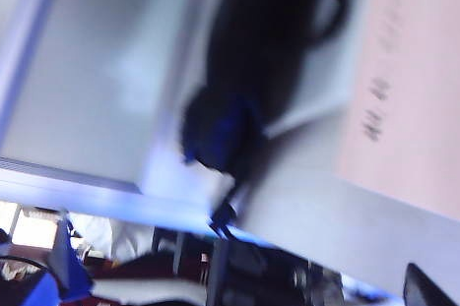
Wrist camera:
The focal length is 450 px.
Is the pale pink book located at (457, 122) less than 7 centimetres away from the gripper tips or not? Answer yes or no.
no
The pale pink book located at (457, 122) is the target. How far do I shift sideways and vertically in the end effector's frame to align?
9.9 centimetres right; 4.7 centimetres down
